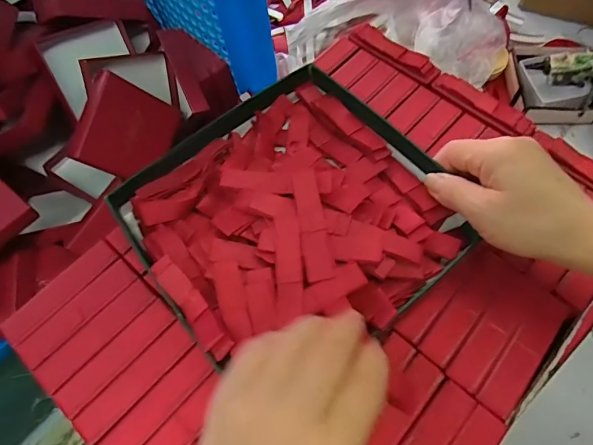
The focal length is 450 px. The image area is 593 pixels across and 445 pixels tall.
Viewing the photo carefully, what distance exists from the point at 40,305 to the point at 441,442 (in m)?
0.280

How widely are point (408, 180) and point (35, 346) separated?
0.279 m

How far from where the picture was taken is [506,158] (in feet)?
0.862

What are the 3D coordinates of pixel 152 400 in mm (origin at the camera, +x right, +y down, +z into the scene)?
(-92, 113, 289)

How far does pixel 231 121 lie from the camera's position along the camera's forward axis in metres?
0.344

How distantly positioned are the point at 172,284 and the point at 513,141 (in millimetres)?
222

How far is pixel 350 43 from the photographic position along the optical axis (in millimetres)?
416

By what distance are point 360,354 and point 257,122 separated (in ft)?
0.643

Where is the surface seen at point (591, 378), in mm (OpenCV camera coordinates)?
(303, 160, 466)

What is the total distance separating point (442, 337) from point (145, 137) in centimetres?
33.9

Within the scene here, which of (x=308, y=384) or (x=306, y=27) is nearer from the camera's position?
(x=308, y=384)

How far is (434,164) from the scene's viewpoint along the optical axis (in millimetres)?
312

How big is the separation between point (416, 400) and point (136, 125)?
35.6 centimetres

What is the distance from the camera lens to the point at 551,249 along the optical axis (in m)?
0.252

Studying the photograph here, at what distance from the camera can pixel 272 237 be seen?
0.953ft

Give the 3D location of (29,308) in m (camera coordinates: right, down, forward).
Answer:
(-0.186, 0.059, 0.315)

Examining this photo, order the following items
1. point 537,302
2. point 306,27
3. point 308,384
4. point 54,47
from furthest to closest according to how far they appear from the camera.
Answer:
1. point 306,27
2. point 54,47
3. point 537,302
4. point 308,384

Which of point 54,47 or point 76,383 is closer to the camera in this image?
point 76,383

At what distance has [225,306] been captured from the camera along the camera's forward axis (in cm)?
27.2

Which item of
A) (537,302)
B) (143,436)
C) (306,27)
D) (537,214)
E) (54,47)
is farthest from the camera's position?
(306,27)

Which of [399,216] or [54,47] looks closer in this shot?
[399,216]

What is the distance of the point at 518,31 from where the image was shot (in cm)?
67.2

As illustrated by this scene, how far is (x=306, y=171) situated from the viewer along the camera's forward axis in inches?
11.76
